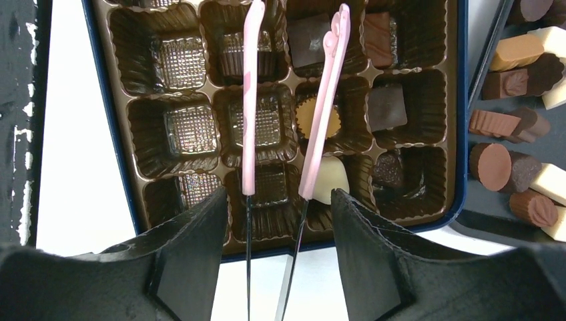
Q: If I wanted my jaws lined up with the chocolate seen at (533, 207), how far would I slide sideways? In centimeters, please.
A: 19.5 centimeters to the right
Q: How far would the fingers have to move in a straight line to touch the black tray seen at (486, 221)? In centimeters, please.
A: 18.1 centimeters
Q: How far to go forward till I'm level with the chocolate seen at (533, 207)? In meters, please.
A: 0.030 meters
